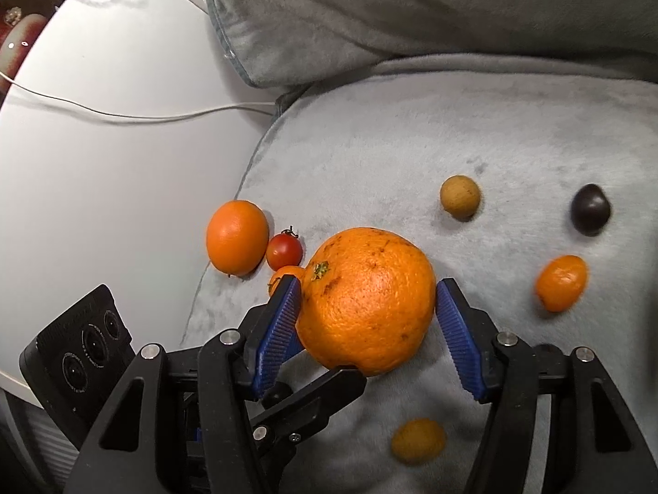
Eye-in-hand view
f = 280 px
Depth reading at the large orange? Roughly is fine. 10 centimeters
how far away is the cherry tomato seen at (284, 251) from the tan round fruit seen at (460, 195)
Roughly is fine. 14 centimeters
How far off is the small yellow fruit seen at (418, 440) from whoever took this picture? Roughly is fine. 10 centimeters
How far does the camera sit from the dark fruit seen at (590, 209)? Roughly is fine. 11 centimeters
